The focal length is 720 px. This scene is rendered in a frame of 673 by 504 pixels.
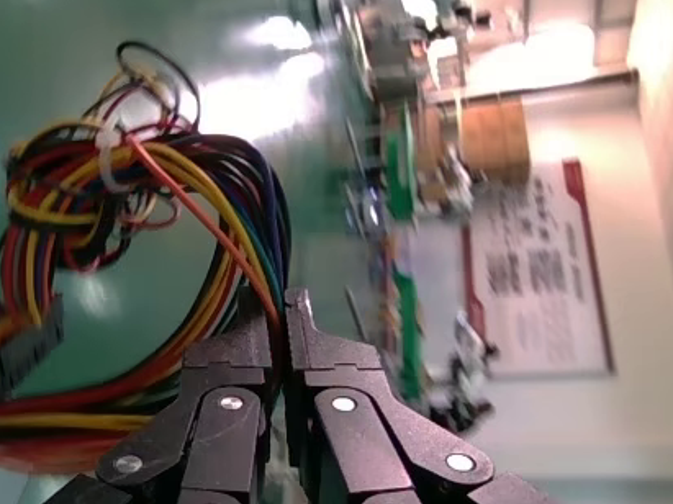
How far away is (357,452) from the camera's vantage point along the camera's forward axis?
0.337ft

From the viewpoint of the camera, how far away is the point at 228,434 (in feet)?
0.349

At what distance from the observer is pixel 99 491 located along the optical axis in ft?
0.298

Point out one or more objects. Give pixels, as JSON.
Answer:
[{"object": "coloured wires", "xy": [67, 207]}]

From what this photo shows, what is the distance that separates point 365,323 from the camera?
6077mm

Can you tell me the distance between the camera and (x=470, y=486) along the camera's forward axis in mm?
98

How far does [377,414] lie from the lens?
11.6cm

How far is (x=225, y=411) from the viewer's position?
0.113m

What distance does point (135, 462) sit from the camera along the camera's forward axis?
0.320 ft
